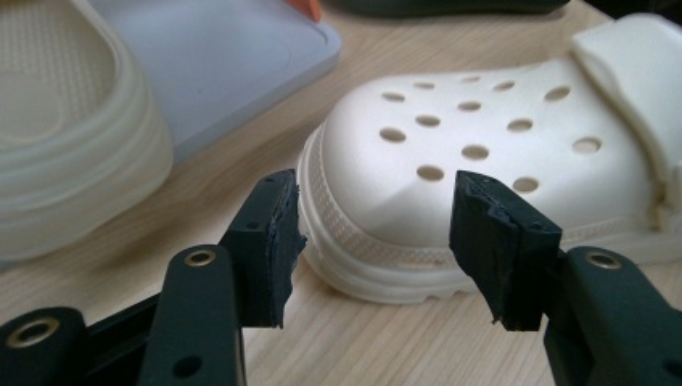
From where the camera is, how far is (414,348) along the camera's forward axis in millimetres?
151

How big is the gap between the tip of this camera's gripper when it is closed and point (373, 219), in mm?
10

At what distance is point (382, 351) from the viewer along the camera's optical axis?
14.8cm

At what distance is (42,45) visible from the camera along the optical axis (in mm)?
137

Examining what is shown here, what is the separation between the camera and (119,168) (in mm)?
116

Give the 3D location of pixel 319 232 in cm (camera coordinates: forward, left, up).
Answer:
(13.7, 0.9, -1.5)

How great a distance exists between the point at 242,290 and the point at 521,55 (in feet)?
1.061

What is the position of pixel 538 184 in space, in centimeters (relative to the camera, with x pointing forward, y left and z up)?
(12.2, -6.9, 0.3)

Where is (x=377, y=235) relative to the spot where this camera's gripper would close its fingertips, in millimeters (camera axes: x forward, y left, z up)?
(18, -3, -14)

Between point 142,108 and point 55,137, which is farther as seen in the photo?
point 142,108

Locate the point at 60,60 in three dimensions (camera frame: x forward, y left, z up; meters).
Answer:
(0.134, 0.109, 0.052)

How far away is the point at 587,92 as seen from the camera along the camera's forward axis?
0.487ft

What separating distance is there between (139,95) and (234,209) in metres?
0.067

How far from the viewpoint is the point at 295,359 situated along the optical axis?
0.139m

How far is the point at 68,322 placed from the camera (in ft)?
0.186

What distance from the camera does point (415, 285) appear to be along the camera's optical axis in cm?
14.7

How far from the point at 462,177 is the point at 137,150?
4.27 inches

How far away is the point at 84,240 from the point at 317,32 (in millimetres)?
184

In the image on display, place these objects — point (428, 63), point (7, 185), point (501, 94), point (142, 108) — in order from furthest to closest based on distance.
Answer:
1. point (428, 63)
2. point (501, 94)
3. point (142, 108)
4. point (7, 185)

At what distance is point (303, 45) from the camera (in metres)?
0.228

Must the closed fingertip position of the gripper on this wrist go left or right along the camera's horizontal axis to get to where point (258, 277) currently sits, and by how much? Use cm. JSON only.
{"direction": "left", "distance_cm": 2.8}

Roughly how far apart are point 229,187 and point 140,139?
0.184 ft

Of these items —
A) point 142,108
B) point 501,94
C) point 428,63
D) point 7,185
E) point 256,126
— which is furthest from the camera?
point 428,63

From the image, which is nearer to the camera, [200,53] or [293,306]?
[293,306]

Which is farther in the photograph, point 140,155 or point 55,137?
point 140,155

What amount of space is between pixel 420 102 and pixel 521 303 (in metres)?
0.087

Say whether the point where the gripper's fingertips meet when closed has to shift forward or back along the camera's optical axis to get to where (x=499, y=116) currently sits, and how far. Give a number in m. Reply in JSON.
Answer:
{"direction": "forward", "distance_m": 0.025}
